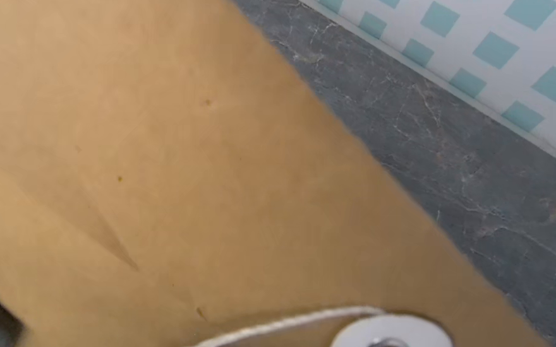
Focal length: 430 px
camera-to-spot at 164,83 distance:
64 millimeters
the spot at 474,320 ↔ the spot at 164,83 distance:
69 millimeters
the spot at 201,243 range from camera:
81 millimeters
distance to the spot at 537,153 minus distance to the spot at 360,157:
442 millimeters
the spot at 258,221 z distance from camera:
79 millimeters
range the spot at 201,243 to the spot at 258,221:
12 millimeters
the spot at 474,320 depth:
91 millimeters
